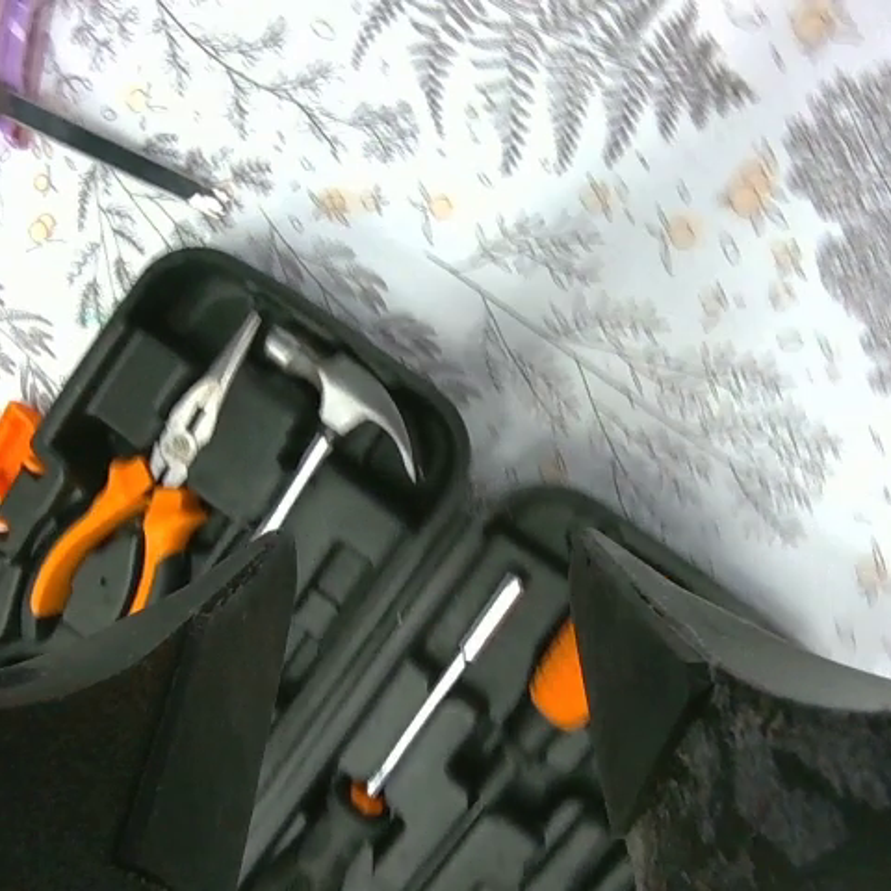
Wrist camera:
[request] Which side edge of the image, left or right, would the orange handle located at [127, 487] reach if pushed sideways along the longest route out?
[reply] right
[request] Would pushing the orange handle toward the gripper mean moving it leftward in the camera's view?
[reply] no
